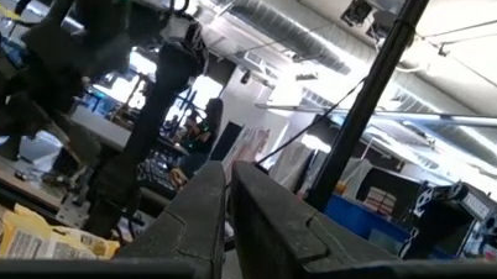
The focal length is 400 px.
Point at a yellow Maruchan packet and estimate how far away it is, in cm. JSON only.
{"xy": [33, 240], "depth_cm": 37.4}
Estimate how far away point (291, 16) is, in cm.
458.9
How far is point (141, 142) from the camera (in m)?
0.737
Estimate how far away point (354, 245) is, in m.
0.062
